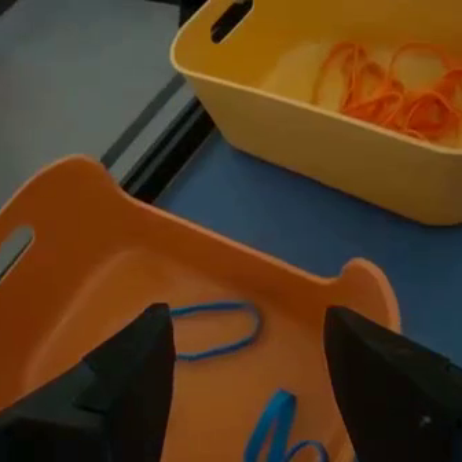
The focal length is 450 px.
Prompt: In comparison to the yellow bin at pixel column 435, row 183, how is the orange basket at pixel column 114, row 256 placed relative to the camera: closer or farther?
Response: farther

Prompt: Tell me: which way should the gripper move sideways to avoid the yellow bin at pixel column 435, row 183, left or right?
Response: left

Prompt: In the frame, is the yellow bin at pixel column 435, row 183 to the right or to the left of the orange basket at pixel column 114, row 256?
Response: right

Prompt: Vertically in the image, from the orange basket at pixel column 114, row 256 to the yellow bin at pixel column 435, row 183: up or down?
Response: up

